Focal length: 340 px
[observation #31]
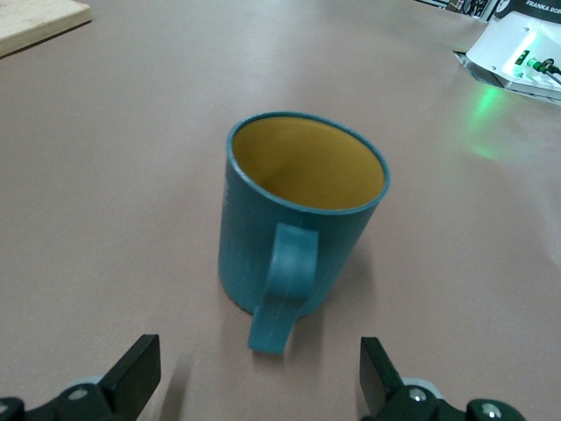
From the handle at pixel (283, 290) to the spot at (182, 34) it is 0.51 m.
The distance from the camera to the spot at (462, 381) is 0.20 m.
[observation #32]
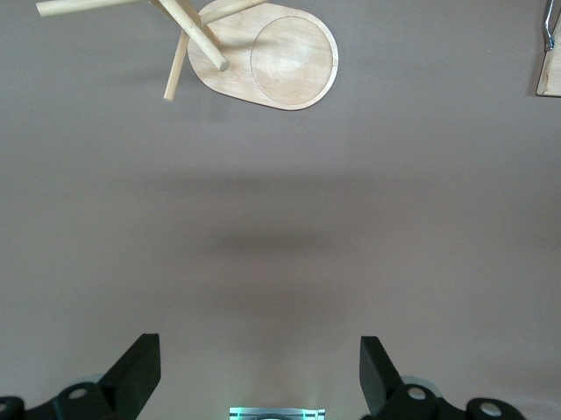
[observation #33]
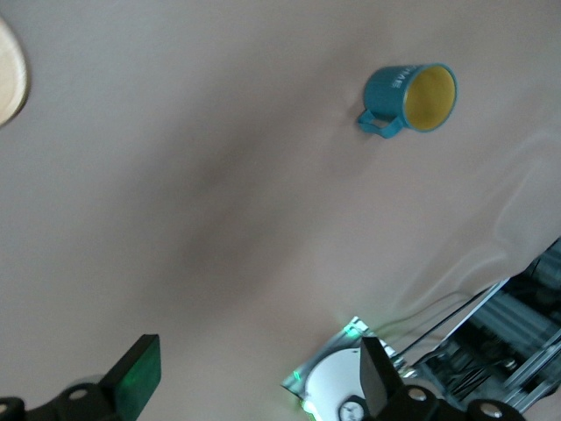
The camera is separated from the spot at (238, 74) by 0.42 m.
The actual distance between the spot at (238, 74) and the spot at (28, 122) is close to 0.24 m.
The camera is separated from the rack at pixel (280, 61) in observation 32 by 0.49 m.
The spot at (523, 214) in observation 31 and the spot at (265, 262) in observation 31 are 0.31 m apart.
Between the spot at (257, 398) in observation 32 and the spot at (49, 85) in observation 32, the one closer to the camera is the spot at (49, 85) in observation 32.
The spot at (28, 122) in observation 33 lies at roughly 0.36 m from the camera.
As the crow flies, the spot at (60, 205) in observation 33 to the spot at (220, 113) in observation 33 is 0.22 m.
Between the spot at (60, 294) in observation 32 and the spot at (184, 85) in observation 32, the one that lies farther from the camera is the spot at (60, 294) in observation 32.
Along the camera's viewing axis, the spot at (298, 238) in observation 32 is 0.58 m out.
